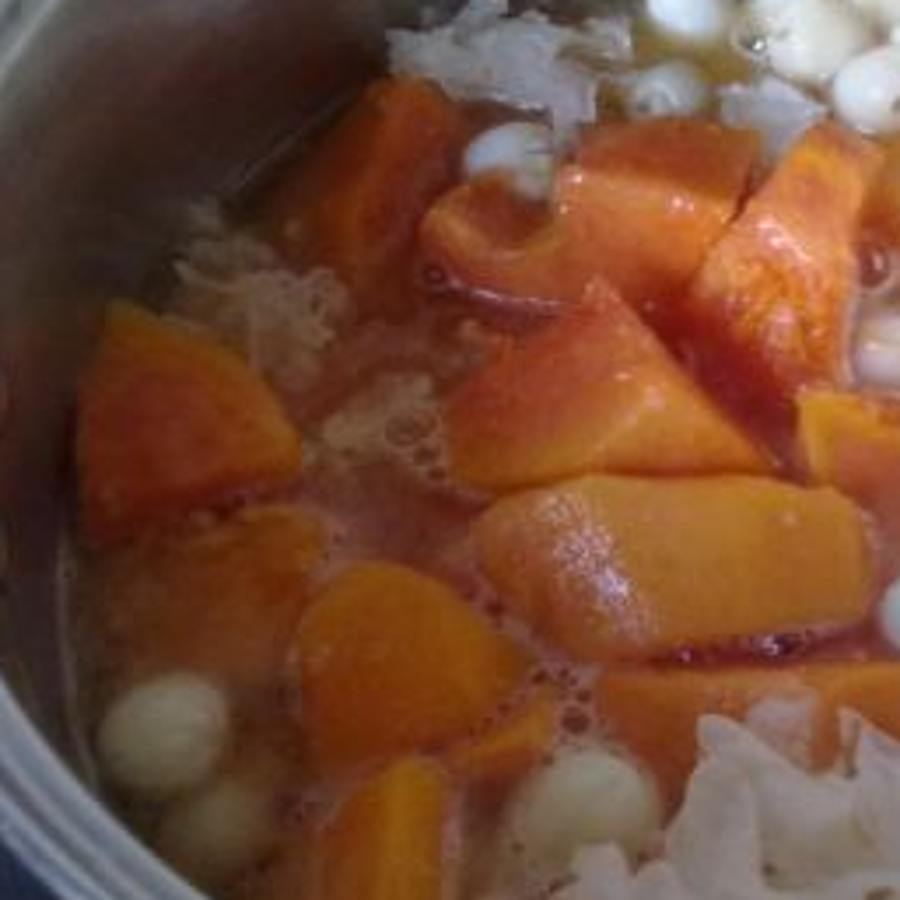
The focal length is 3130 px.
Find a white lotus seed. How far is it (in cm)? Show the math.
Position in the image: (166, 737)
Opposite edges: (106, 775), (225, 695)
Apparent size = √((225 − 106)² + (775 − 695)²) = 143 px
Real size ≈ 1.7 cm
Distance = focal length × real size ÷ apparent size = 3130 × 1.7 ÷ 143 = 37.2 cm
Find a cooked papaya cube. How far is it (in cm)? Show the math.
Position in the image: (674, 562)
Opposite edges: (481, 562), (866, 562)
Apparent size = 866 − 481 = 385 px
Real size ≈ 4.6 cm
Distance = focal length × real size ÷ apparent size = 3130 × 4.6 ÷ 385 = 37.4 cm
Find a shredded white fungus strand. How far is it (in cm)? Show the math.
Position in the image: (513, 61)
Opposite edges: (390, 43), (625, 61)
Apparent size = √((625 − 390)² + (61 − 43)²) = 236 px
Real size ≈ 3.3 cm
Distance = focal length × real size ÷ apparent size = 3130 × 3.3 ÷ 236 = 43.8 cm
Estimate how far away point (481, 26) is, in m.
0.448
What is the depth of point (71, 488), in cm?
39.7
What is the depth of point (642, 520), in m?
0.374
